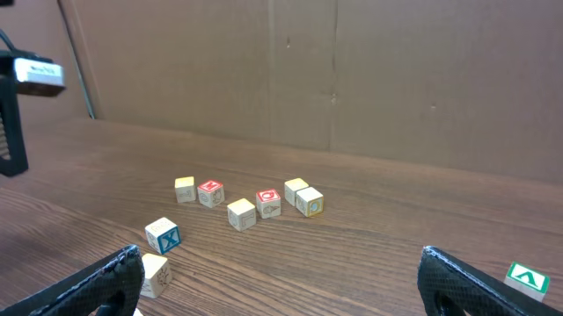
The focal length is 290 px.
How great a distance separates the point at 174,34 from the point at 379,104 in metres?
0.526

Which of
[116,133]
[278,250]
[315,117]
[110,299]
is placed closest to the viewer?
[110,299]

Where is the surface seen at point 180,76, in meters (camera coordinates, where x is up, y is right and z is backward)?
(0.213, -0.261, -0.757)

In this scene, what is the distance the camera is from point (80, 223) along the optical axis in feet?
1.401

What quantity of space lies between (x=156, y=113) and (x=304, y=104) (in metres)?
0.477

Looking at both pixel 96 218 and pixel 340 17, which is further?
pixel 340 17

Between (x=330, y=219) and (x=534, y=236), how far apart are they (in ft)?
0.881

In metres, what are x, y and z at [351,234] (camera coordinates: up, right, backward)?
(-0.108, 0.100, -0.392)

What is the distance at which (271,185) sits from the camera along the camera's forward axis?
0.519 meters

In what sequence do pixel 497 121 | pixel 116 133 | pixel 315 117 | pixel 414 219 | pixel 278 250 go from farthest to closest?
1. pixel 116 133
2. pixel 315 117
3. pixel 497 121
4. pixel 414 219
5. pixel 278 250

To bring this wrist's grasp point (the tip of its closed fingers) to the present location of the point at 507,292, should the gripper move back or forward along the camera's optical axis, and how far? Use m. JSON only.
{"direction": "back", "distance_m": 0.032}

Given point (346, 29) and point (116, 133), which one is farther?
point (116, 133)

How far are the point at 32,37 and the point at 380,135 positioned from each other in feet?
3.387

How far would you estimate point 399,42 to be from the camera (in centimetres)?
51.6

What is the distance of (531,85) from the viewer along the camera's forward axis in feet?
1.516

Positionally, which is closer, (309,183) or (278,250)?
(278,250)

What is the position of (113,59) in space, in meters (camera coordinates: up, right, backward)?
(0.292, -0.496, -0.847)

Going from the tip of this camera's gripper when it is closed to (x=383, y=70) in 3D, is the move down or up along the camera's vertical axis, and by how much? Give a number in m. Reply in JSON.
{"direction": "up", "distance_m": 0.200}

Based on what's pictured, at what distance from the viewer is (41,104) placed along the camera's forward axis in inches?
35.85

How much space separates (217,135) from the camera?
2.549ft

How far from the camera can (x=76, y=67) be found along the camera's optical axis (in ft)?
3.106

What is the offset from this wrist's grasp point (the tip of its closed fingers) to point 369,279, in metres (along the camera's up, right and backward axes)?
(-0.104, 0.103, -0.226)

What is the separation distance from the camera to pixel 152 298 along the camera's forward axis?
30.5 cm

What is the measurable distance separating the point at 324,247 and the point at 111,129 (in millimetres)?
757

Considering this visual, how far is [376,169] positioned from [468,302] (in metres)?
0.518

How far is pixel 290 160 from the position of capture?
2.024ft

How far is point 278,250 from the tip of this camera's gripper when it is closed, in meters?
0.285
